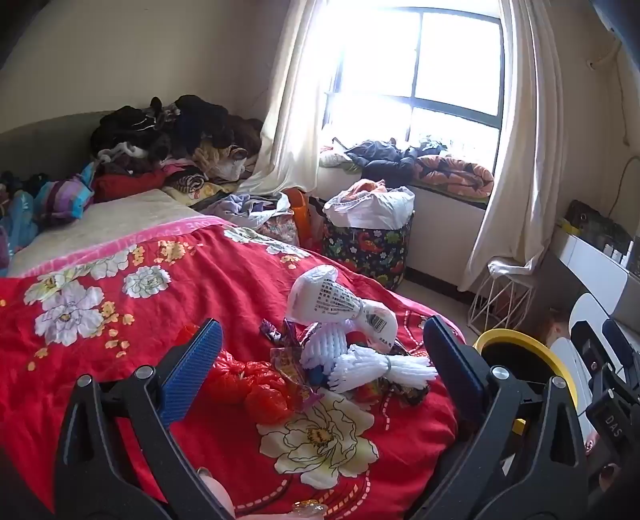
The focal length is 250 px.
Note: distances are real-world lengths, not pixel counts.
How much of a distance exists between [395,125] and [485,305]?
5.838 ft

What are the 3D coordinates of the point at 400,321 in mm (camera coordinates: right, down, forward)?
(147, 123, 424)

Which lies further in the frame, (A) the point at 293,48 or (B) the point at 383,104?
(B) the point at 383,104

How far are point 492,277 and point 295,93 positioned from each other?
5.852 ft

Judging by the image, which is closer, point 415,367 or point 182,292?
point 415,367

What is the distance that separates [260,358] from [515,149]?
4.863ft

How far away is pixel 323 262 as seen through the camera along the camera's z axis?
22.81 inches

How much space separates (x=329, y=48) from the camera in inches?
73.34

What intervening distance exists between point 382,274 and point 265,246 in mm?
875

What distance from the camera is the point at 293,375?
0.253 metres

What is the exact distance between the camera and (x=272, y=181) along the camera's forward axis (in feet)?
5.629

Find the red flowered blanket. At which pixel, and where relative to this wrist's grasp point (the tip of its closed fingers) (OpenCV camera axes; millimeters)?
(224, 280), offset (-174, 13, 295)

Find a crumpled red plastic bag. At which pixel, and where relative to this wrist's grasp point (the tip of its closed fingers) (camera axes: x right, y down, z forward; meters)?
[256,384], offset (-0.062, 0.092, 0.080)

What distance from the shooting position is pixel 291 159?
1776mm

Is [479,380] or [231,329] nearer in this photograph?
[479,380]

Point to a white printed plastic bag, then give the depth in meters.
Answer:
[340, 304], 0.289 meters

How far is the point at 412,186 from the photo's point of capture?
4.906 ft

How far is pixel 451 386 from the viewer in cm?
7.5

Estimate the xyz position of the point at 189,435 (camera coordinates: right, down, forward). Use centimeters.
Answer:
(-13.3, 18.3, 17.2)

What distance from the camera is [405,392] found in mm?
263

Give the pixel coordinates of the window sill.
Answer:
(460, 197)
